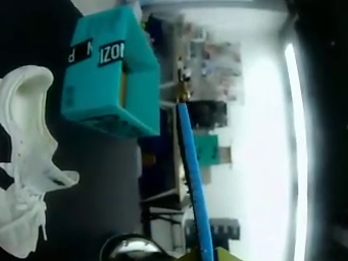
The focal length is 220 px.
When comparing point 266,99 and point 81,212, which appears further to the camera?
point 266,99

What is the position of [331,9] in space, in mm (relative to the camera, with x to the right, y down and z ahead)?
(2449, -2223, 2495)

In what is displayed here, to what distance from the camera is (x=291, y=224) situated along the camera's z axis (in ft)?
9.11

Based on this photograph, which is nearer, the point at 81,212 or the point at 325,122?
the point at 81,212

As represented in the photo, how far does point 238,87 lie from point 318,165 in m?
1.75

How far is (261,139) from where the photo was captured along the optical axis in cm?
309.2

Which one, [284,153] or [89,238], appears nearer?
[89,238]

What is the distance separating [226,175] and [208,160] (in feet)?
1.42

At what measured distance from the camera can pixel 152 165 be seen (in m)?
2.79

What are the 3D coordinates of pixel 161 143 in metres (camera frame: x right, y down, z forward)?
(-0.162, 0.165, 2.838)

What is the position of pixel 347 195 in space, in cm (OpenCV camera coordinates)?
(263.2, 90.0, 239.1)

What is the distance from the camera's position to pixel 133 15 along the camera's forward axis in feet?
1.68

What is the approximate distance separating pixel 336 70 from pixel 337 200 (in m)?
2.13

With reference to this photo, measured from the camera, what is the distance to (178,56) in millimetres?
2996

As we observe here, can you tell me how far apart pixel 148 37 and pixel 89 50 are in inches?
92.33

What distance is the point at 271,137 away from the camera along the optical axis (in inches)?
121.85

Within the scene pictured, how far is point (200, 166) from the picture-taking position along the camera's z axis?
2.87m

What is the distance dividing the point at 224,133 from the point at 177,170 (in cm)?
101.6

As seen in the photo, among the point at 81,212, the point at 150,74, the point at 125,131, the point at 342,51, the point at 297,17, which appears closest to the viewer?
the point at 81,212

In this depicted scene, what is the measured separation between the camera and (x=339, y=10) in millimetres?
2282

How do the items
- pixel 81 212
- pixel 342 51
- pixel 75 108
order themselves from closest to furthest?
pixel 75 108 < pixel 81 212 < pixel 342 51

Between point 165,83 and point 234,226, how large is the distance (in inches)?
84.55

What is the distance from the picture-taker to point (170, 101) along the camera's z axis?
117.53 inches
